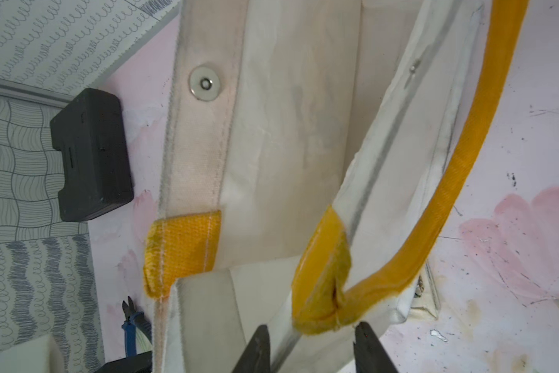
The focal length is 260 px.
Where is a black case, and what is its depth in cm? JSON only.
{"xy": [88, 135], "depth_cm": 52.1}
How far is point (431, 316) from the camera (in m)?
0.297
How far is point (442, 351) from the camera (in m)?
0.292
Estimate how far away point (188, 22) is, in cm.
13.2
